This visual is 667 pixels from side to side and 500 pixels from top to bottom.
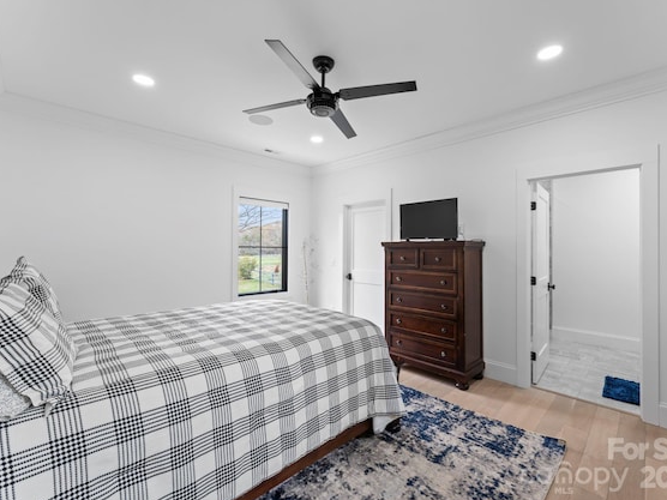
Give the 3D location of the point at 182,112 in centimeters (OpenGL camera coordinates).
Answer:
(-144, 132, -319)

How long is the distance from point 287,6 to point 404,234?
2392 mm

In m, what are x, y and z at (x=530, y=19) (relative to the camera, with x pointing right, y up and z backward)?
(1.13, 1.31, -1.80)

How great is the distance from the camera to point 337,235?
192 inches

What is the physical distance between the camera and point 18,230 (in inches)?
117

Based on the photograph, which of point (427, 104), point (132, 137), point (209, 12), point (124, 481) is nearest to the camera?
point (124, 481)

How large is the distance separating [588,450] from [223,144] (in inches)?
178

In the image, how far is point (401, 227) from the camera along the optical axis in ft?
12.0

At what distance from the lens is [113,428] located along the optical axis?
46.2 inches

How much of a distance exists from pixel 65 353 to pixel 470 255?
297cm

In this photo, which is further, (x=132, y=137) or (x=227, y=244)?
(x=227, y=244)

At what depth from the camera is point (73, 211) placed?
10.6ft

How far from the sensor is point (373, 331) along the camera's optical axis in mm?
2266

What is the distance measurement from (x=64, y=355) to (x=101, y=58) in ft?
6.90

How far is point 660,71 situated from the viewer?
224 cm

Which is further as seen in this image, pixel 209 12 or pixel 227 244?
pixel 227 244

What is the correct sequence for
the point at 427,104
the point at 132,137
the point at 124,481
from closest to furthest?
the point at 124,481 < the point at 427,104 < the point at 132,137

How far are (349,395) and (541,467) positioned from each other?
1209 millimetres

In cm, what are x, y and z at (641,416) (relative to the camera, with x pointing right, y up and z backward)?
(236, -128, -237)

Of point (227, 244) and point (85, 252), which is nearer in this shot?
point (85, 252)

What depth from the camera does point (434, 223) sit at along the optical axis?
3.33 metres

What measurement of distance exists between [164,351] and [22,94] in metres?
2.88

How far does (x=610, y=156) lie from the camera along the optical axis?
251cm
